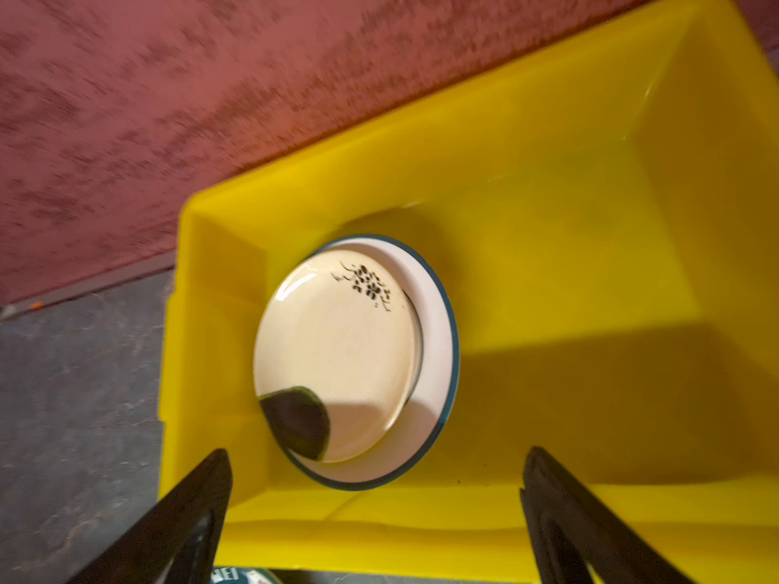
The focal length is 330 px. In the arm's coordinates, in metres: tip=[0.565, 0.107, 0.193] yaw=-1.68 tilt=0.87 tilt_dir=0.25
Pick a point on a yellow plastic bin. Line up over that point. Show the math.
Yellow plastic bin: pixel (612, 189)
Where the gripper would land: (461, 433)
Error right in the picture ≈ 0.124 m
Error up in the picture ≈ 0.161 m
Picture right, in the arm's axes = (cos(yaw), sin(yaw)) = (cos(-1.68), sin(-1.68)) = (-0.109, -0.994)
Picture up, in the arm's axes = (-sin(yaw), cos(yaw)) = (0.994, -0.109)
Move = error right × picture right + error up × picture up = 0.124 × (-0.109, -0.994) + 0.161 × (0.994, -0.109) = (0.147, -0.141) m
New position = tip + move = (0.565, 0.107) + (0.147, -0.141) = (0.712, -0.034) m
Distance to move = √(0.147² + (-0.141)²) = 0.204 m
Lined up to begin with (within 0.02 m)? 0.204 ≥ 0.02, so no
